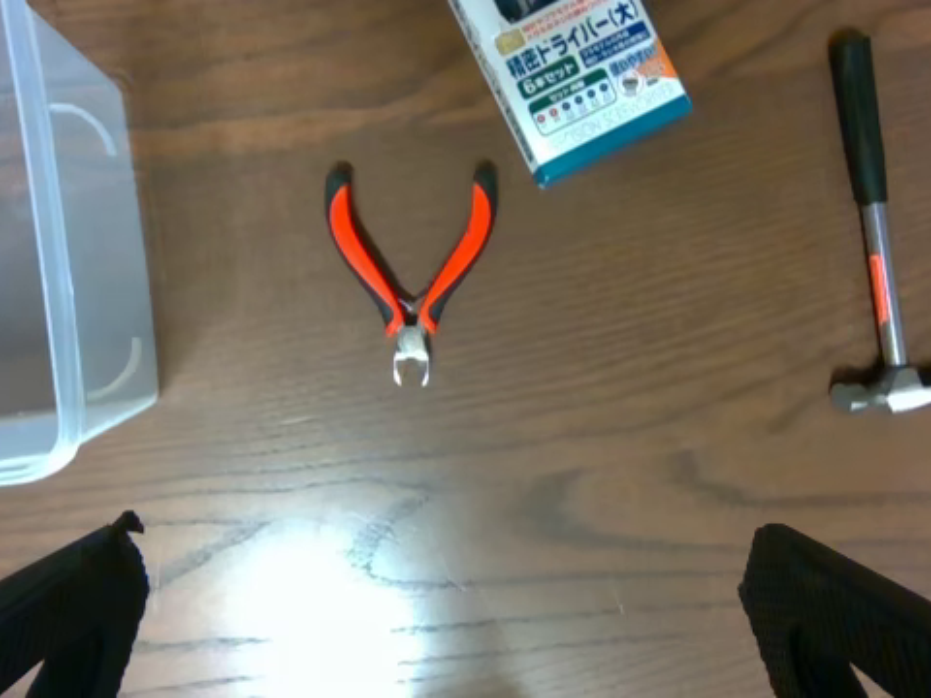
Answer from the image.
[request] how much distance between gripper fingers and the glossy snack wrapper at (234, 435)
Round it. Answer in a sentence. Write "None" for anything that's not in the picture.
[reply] None
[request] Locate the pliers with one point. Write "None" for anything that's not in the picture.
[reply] (412, 344)
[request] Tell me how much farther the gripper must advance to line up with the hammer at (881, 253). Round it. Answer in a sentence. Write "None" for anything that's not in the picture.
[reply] In the pointing direction, the distance still to close between the jaws and the hammer at (881, 253) is 23 centimetres.
